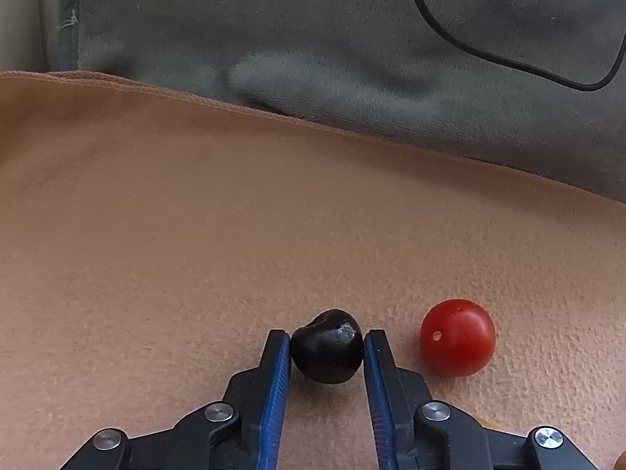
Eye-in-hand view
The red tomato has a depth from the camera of 13.2 cm.
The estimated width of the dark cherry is 2.5 cm.
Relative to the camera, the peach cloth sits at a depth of 15.1 cm.
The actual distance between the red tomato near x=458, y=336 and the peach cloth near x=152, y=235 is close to 13.2 cm.
